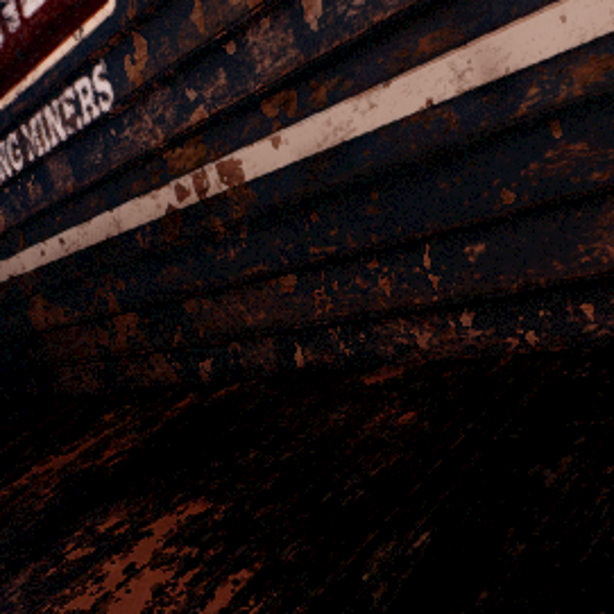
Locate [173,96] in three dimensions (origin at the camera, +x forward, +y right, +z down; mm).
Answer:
(2975, -458, -758)

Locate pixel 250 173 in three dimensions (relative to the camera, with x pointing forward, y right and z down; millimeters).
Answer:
(2718, -169, -450)

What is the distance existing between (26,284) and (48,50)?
1.45m

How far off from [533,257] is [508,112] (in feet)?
1.22

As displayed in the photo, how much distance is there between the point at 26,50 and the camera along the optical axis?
371 cm

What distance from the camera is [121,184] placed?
11.3 ft

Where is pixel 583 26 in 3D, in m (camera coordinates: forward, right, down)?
(1.67, 0.64, -0.63)

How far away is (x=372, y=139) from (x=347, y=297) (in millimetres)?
541

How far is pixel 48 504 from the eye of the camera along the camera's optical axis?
2834 mm

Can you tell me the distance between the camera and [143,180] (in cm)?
329

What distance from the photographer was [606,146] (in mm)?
1696

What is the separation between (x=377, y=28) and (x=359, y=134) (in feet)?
0.96

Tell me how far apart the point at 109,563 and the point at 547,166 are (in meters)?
1.57

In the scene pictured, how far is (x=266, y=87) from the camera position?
2.55 meters

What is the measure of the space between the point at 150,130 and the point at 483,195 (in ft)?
5.29

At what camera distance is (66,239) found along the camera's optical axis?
12.9 ft

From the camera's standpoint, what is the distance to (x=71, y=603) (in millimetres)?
1912

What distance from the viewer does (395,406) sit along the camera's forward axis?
6.87ft
